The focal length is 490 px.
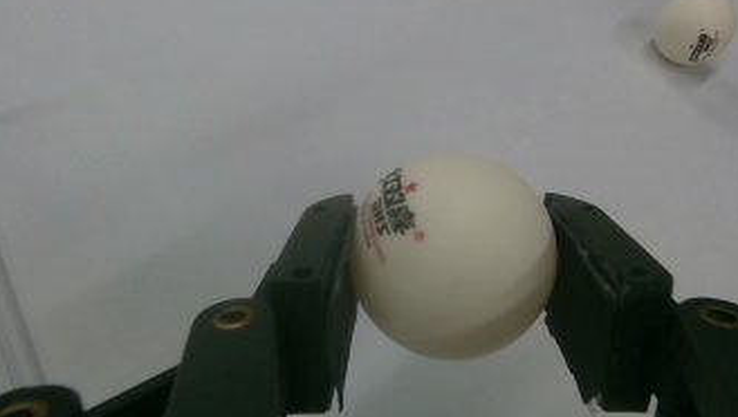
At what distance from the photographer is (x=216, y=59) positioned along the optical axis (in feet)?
0.794

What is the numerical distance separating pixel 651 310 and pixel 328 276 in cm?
4.7

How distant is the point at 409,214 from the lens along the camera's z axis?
72mm

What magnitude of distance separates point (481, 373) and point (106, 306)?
0.134 m

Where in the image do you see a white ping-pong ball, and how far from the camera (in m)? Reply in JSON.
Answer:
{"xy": [454, 256], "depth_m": 0.070}

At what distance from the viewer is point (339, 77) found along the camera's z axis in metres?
0.243

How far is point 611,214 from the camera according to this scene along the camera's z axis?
0.213 meters

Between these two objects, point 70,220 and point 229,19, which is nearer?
point 70,220

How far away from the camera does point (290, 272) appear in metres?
0.074

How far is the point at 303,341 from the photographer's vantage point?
7.4 centimetres

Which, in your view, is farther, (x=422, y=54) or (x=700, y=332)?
(x=422, y=54)

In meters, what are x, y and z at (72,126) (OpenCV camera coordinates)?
(-0.125, -0.035, 0.215)

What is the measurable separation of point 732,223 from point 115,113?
0.286m

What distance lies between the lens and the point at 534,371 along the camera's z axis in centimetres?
17.4

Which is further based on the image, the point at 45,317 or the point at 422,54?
the point at 422,54

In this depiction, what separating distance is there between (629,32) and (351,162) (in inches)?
7.82

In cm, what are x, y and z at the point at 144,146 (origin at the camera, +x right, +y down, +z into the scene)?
(-9.4, -2.6, 21.2)

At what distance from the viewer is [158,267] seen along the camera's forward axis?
0.185 m
